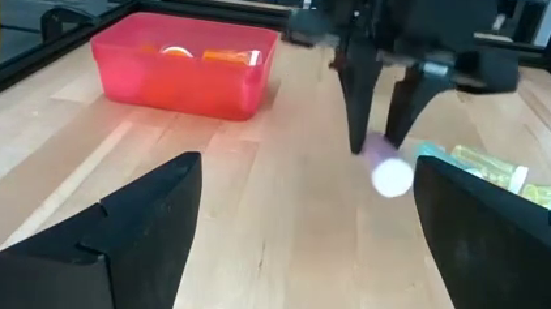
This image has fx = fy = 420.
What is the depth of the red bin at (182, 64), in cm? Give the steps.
True size ≈ 18.0 cm
Edges: (92, 51), (268, 77)
Apparent size = sqrt((268 - 92)^2 + (77 - 51)^2) = 178 px
Depth = focal length * true size / apparent size = 420 * 18.0 / 178 = 42.5 cm
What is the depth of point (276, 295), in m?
0.26
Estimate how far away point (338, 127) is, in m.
0.46
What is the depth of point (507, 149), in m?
0.45
